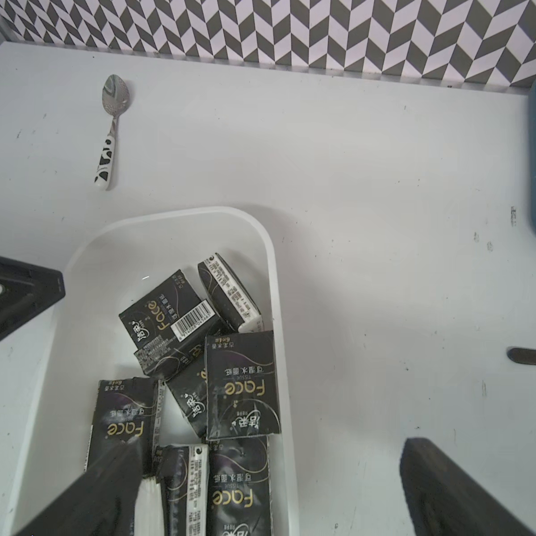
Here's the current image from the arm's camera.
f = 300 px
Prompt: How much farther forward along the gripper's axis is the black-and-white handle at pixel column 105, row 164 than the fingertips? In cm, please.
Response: 30.9 centimetres

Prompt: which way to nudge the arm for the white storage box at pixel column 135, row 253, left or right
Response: Left

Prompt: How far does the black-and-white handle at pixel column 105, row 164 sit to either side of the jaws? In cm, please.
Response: 16.9 centimetres left

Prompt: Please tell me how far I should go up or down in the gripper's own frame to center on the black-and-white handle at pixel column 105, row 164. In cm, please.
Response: 4.0 centimetres up

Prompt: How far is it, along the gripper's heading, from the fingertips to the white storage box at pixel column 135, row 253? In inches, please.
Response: 7.8 inches

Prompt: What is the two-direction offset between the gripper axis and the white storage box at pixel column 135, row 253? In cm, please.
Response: 10.6 centimetres left, then 2.0 centimetres down

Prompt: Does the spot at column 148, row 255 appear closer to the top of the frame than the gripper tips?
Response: Yes

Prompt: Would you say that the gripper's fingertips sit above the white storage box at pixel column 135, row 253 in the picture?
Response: No

